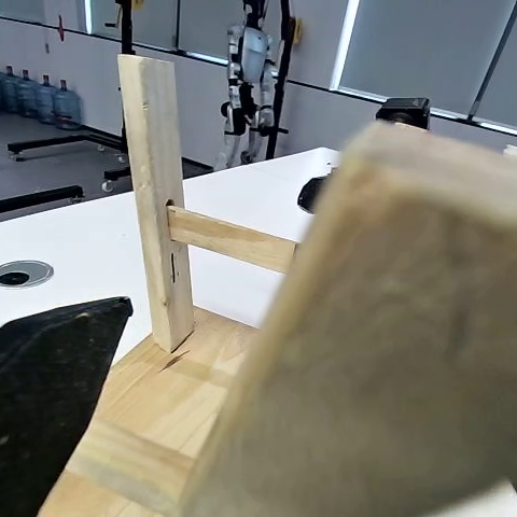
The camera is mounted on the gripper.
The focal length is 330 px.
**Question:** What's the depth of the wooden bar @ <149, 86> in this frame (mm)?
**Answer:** 201 mm

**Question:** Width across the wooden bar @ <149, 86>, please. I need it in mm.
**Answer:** 33 mm

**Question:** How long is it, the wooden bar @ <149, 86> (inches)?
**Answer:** 8.4 in

